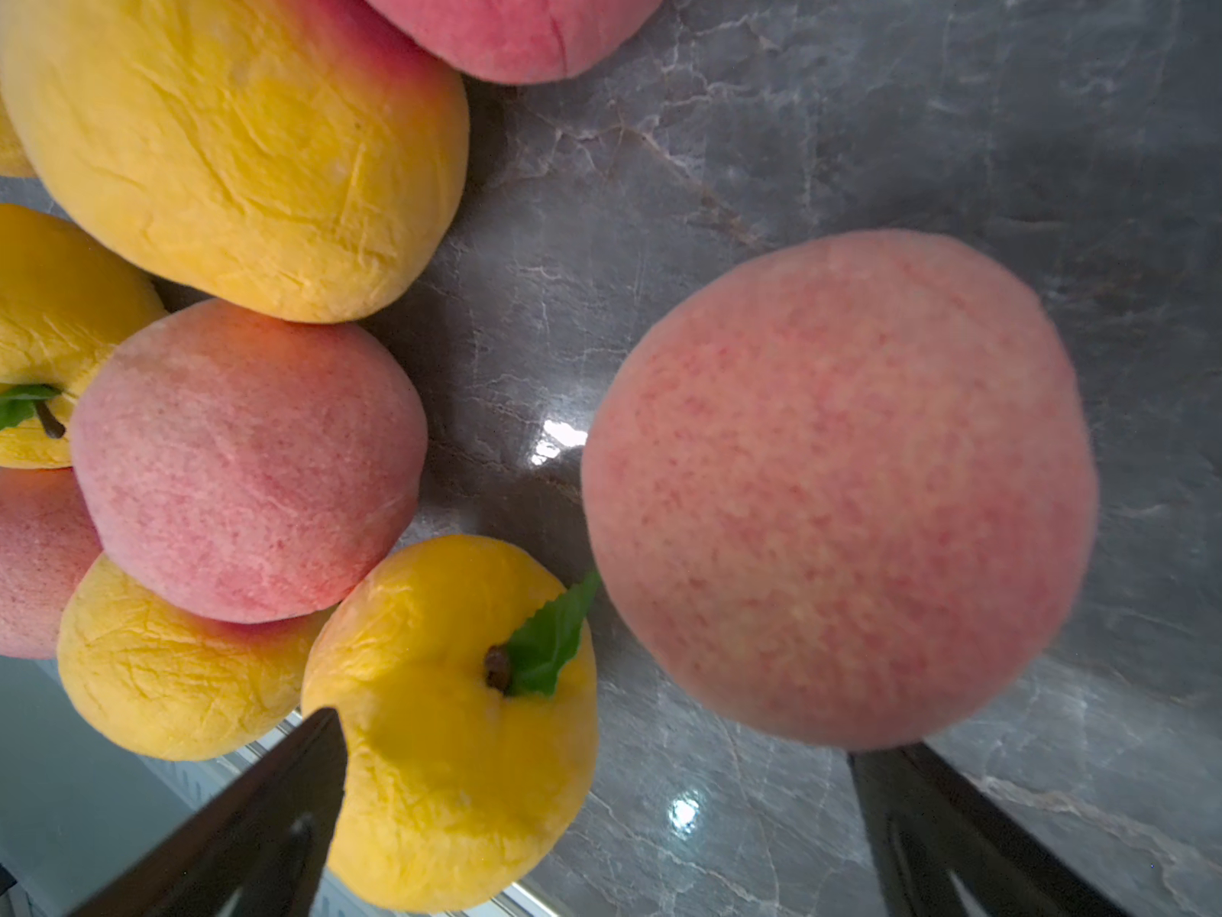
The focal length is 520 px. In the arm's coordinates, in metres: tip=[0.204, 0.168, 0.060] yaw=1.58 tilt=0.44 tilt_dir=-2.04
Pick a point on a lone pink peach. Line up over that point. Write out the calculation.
Lone pink peach: pixel (833, 493)
Where the gripper would land: (671, 591)
Error right in the image ≈ 0.034 m
Error up in the image ≈ 0.053 m
Image right, in the arm's axes = (cos(yaw), sin(yaw)) = (cos(1.58), sin(1.58)) = (-0.009, 1.000)
Image up, in the arm's axes = (-sin(yaw), cos(yaw)) = (-1.000, -0.009)
Move = error right × image right + error up × image up = 0.034 × (-0.009, 1.000) + 0.053 × (-1.000, -0.009) = (-0.053, 0.034) m
Target = tip + move = (0.204, 0.168) + (-0.053, 0.034) = (0.151, 0.202) m
Distance to move = √((-0.053)² + 0.034²) = 0.063 m
Lined up before moving (within 0.02 m)? 0.063 ≥ 0.02, so no
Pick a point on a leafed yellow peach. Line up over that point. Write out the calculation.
Leafed yellow peach: pixel (454, 730)
Where the gripper would land: (671, 591)
Error right in the image ≈ -0.031 m
Error up in the image ≈ -0.008 m
Image right, in the arm's axes = (cos(yaw), sin(yaw)) = (cos(1.58), sin(1.58)) = (-0.009, 1.000)
Image up, in the arm's axes = (-sin(yaw), cos(yaw)) = (-1.000, -0.009)
Move = error right × image right + error up × image up = -0.031 × (-0.009, 1.000) + (-0.008) × (-1.000, -0.009) = (0.008, -0.031) m
Target = tip + move = (0.204, 0.168) + (0.008, -0.031) = (0.212, 0.137) m
Distance to move = √(0.008² + (-0.031)²) = 0.032 m
Lined up before moving (within 0.02 m)? 0.032 ≥ 0.02, so no
